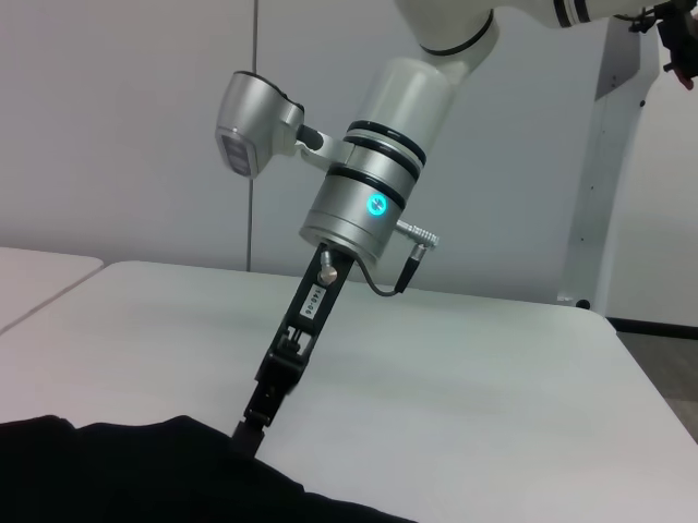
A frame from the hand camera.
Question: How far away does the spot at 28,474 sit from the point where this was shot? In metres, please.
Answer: 0.393 m

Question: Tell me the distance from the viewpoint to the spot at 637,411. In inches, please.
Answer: 21.3 in

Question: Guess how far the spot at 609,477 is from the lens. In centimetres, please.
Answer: 44.8 cm

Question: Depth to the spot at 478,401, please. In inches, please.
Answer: 21.2 in

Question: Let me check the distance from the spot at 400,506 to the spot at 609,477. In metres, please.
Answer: 0.150 m

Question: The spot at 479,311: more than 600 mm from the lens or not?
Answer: Yes

